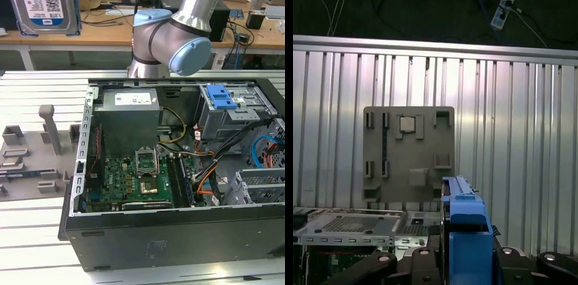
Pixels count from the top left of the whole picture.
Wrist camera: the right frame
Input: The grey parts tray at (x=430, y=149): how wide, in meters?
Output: Probably around 0.206 meters.
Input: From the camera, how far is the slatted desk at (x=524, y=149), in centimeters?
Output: Estimated at 55.5 centimeters.
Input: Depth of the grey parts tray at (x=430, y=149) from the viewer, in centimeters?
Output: The depth is 53.6 centimeters.
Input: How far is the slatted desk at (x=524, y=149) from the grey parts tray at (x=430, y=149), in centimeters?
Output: ~22.2 centimeters
